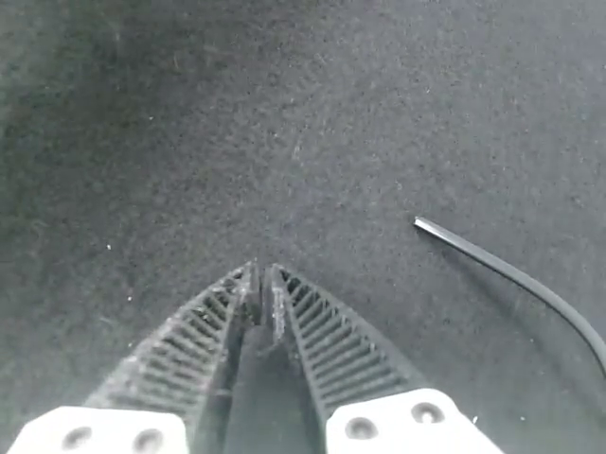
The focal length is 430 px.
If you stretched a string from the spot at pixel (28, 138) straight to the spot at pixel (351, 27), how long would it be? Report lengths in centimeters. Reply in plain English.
Roughly 13.0 centimetres.
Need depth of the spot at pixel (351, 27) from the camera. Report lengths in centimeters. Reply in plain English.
The camera is 18.1 centimetres from the spot at pixel (351, 27).
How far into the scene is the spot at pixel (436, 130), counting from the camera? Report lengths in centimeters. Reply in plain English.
Its depth is about 17.7 centimetres.
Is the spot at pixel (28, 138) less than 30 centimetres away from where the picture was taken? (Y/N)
Y
